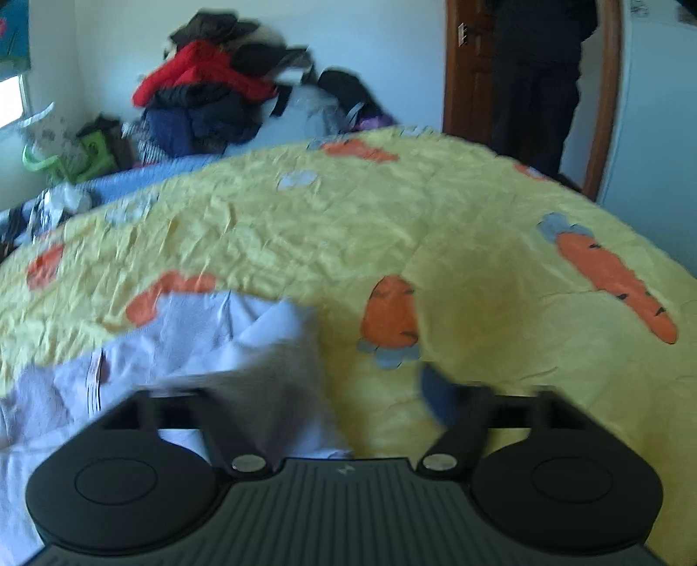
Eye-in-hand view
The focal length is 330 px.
Along the camera's viewing axis, the point at column 196, row 549 is 0.04 m out.
Along the camera's viewing axis, the point at column 546, row 91 is 0.90 m out.
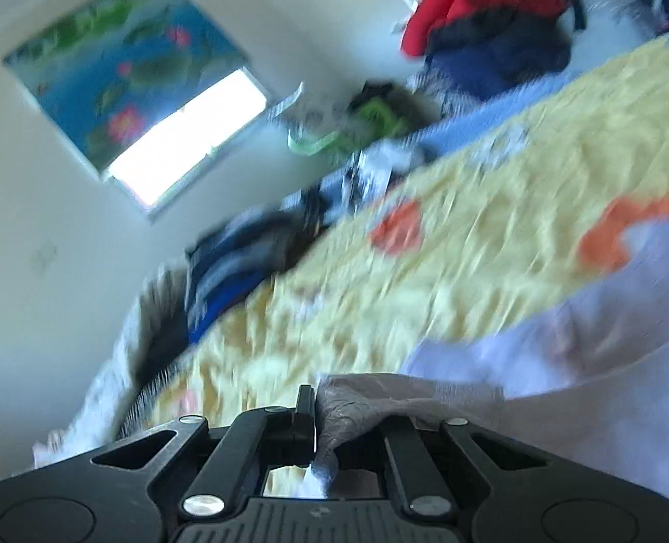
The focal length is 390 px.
Along the camera's viewing axis, the point at column 372, row 172 is 0.71 m out.
Along the camera's viewing axis, the point at column 305, row 268 is 0.60 m out.
